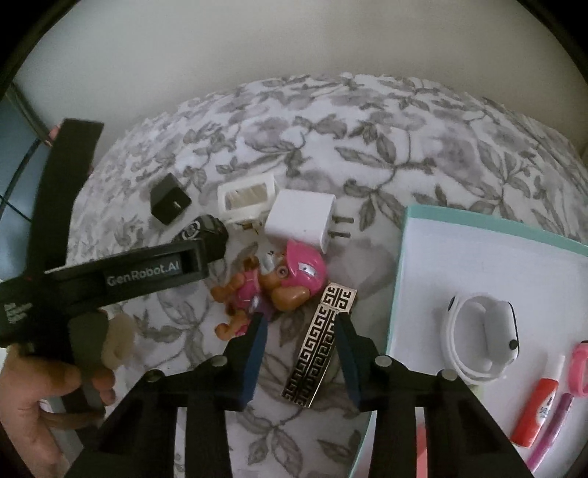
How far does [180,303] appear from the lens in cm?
17.8

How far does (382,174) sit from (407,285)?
99mm

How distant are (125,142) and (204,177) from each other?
0.513m

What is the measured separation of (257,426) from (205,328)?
85mm

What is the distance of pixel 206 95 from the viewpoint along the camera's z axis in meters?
0.386

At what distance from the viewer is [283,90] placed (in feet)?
0.952

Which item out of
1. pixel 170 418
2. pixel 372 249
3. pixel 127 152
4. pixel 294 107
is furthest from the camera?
pixel 127 152

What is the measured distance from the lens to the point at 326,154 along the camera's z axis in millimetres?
201

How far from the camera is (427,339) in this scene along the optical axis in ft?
0.392

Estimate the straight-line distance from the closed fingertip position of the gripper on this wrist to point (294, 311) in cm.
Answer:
2.4

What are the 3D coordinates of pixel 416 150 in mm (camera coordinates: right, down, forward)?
(112, -104, 176)

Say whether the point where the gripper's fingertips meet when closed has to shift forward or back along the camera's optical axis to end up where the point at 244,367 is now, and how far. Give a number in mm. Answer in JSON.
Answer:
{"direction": "back", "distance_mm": 55}

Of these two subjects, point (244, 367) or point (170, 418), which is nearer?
point (170, 418)

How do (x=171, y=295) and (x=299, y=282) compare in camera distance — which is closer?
(x=299, y=282)

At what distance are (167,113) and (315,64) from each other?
385 millimetres

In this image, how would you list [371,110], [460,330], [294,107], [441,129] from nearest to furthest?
[460,330]
[441,129]
[371,110]
[294,107]

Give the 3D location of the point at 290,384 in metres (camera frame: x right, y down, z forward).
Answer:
(-0.004, 0.074, 0.120)

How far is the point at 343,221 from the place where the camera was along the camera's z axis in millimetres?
170

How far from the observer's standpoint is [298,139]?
0.723 ft

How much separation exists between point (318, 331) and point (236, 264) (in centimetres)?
8.8

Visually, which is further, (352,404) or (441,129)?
(441,129)

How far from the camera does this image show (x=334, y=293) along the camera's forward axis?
0.135m

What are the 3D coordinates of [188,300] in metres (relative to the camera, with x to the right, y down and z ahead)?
(-0.095, 0.035, 0.177)

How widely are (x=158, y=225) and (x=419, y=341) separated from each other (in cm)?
27.8

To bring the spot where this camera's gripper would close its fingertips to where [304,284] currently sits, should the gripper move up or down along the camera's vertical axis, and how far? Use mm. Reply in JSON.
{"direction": "up", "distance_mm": 22}

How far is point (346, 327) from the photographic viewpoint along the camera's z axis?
0.314ft

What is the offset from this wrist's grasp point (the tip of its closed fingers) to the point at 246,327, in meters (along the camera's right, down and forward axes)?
(-0.035, 0.008, 0.011)
